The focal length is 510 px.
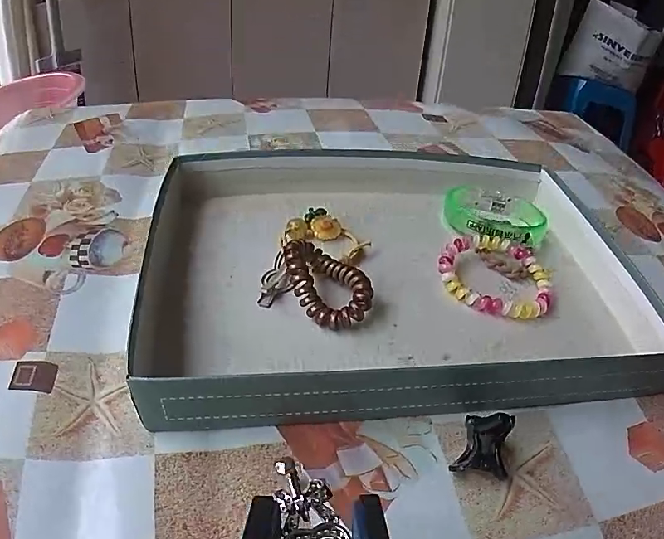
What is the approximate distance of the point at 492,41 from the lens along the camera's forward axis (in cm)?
138.3

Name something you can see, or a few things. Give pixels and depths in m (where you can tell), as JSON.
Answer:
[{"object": "green wristband", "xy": [496, 216]}, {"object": "brown spiral hair tie", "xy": [331, 298]}, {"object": "yellow flower charm", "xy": [321, 226], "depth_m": 0.325}, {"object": "beaded bracelet", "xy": [496, 285]}, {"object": "grey-green tray", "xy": [394, 394], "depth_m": 0.214}]

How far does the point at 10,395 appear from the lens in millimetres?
213

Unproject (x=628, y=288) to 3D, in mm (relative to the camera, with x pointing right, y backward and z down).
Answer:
(192, -294, 4)

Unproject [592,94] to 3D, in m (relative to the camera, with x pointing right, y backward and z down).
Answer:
(0.868, -1.521, -0.636)

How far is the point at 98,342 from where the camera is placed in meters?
0.25

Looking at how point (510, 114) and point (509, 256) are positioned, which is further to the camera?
point (510, 114)

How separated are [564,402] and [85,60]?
1.54m

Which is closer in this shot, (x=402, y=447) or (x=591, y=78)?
(x=402, y=447)

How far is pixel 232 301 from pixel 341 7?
53.96 inches

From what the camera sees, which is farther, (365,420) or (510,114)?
(510,114)

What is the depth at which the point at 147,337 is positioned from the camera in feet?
0.74

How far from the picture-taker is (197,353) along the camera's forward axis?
0.25m

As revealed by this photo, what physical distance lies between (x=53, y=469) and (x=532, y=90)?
1.66m

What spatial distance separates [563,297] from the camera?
308 millimetres

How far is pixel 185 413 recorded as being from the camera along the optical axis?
0.667ft

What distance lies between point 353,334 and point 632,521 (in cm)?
17.0

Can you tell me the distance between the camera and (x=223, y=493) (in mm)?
192
